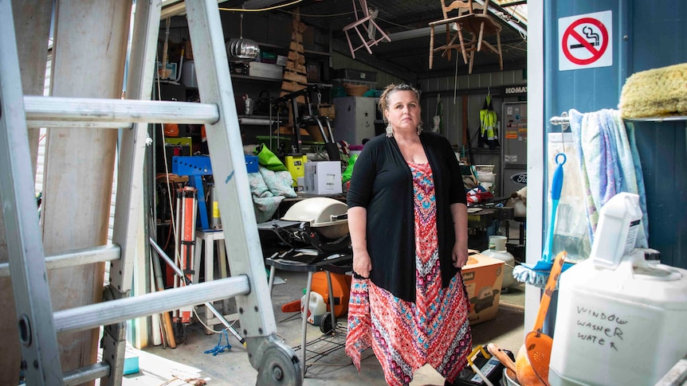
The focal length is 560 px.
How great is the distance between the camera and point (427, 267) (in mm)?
2725

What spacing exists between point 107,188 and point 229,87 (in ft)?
1.74

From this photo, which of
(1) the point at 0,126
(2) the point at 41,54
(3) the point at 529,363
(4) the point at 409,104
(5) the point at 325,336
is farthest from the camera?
(5) the point at 325,336

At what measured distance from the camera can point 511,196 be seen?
6.44 meters

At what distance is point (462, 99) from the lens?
1186 cm

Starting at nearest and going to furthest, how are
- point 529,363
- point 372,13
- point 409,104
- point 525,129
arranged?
point 529,363 → point 409,104 → point 372,13 → point 525,129

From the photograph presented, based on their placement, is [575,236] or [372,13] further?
[372,13]

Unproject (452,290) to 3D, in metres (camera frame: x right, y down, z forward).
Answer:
(0.56, 0.50, 2.84)

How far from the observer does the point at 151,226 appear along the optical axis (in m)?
4.04

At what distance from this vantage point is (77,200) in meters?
1.46

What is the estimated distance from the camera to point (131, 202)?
151 centimetres

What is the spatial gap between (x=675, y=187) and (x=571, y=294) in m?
0.69

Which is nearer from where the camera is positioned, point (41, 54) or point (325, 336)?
point (41, 54)

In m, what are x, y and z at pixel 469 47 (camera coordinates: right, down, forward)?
(1.08, -1.25, 4.76)

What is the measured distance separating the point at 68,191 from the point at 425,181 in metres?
1.71

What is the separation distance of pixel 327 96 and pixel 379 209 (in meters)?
7.00

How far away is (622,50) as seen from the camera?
2.02 metres

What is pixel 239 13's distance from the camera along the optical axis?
8234 mm

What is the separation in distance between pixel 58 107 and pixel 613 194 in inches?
67.9

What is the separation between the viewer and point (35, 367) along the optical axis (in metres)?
0.90

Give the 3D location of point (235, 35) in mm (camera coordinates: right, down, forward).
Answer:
(-1614, -2358, 8305)

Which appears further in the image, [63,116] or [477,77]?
[477,77]

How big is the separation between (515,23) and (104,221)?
4.42 m
